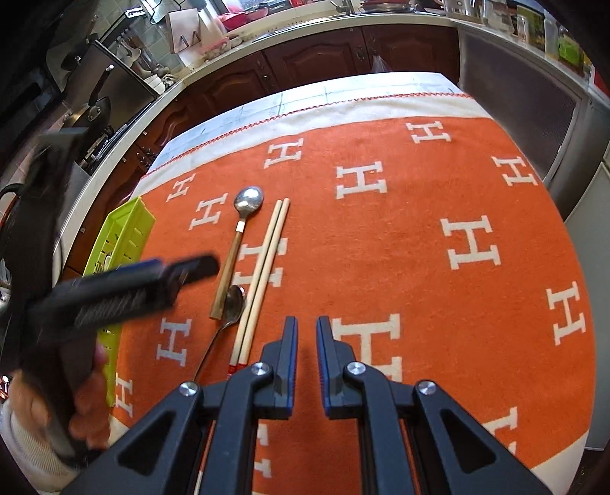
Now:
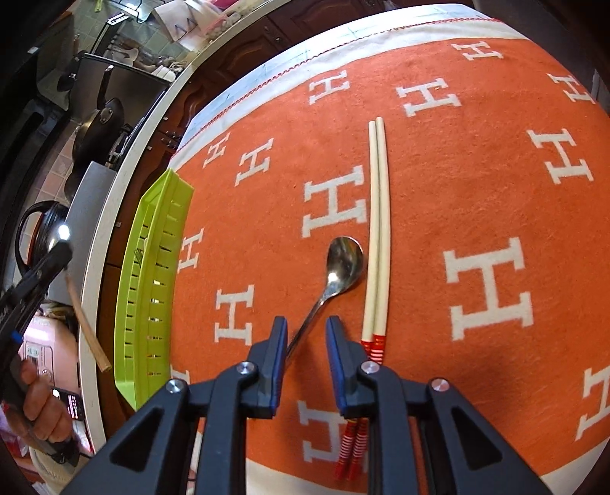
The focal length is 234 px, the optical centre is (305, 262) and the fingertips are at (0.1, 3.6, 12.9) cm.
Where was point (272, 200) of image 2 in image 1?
[215, 252]
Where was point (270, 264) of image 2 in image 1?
[206, 306]
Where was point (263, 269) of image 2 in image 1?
[200, 308]
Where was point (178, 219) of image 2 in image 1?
[137, 246]
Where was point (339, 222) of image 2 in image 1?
[259, 283]
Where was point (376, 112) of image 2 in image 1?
[312, 189]
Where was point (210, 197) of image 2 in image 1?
[167, 233]
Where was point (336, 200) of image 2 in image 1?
[262, 265]
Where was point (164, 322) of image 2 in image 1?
[115, 335]
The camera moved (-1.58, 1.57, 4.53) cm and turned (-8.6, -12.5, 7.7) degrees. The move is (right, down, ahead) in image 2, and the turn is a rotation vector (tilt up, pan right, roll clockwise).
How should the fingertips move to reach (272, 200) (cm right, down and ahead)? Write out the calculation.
Same point in image 1: (215, 252)
Lens distortion: too large to triangulate
Depth by eye ≈ 18.4 cm
Right of the camera ≈ -2.7 cm
Down from the camera ≈ -5.1 cm
Offset = (right, down, depth) - fingertips = (-2.7, -5.1, 18.4) - (0.1, 3.6, 12.9) = (-2.8, -8.7, 5.5) cm
Between the fingers? no
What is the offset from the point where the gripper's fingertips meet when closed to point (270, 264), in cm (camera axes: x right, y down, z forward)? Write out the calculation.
Same point in image 1: (206, 306)
Lens distortion: too large to triangulate
Depth by eye ≈ 16.7 cm
Right of the camera = (x - centre x) · depth / focal length = (270 - 305) · 16.7 / 234 = -2.5 cm
Down from the camera = (y - centre y) · depth / focal length = (264 - 262) · 16.7 / 234 = 0.1 cm
Offset = (right, down, depth) - fingertips = (-2.5, 0.1, 16.7) - (0.1, 3.6, 12.9) = (-2.6, -3.5, 3.8) cm
Between the fingers? no
